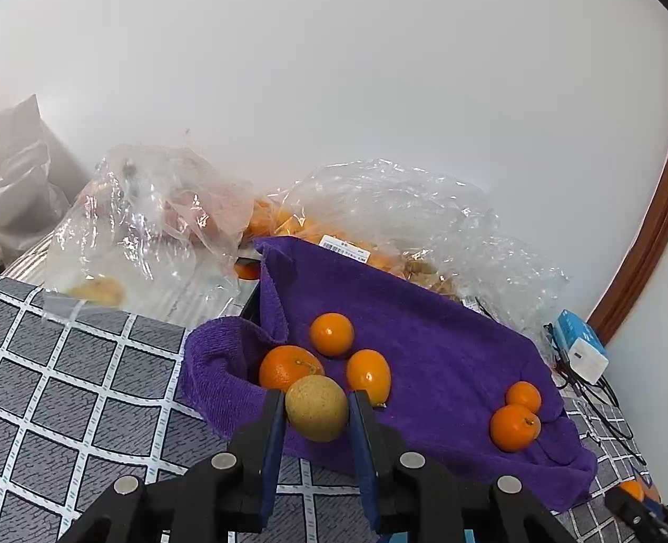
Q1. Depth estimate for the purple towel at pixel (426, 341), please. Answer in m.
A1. Looks like 0.320 meters.

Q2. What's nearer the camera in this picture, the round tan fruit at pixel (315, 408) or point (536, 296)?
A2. The round tan fruit at pixel (315, 408) is in front.

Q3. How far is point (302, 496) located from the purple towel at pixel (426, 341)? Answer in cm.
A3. Approximately 21.6 centimeters.

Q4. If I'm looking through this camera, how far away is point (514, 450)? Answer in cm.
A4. Roughly 20.7 centimeters.

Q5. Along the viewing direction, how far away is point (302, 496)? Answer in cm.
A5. I'd estimate 14.3 centimeters.

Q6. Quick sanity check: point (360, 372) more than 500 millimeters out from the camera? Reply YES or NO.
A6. NO

